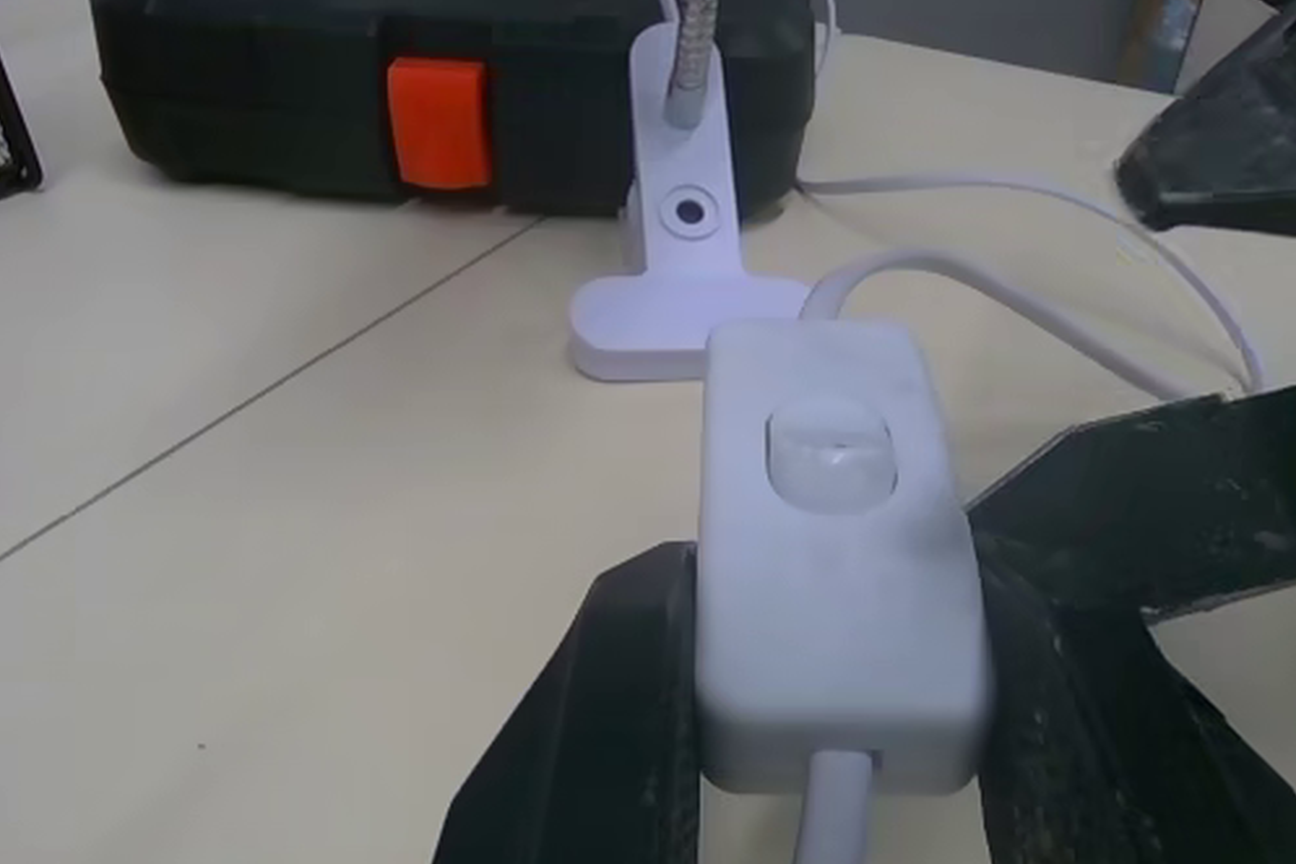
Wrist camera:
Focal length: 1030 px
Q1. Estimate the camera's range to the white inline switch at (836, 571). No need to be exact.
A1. The camera is separated from the white inline switch at (836, 571) by 9 cm.

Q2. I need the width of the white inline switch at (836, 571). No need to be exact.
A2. The breadth of the white inline switch at (836, 571) is about 2 cm.

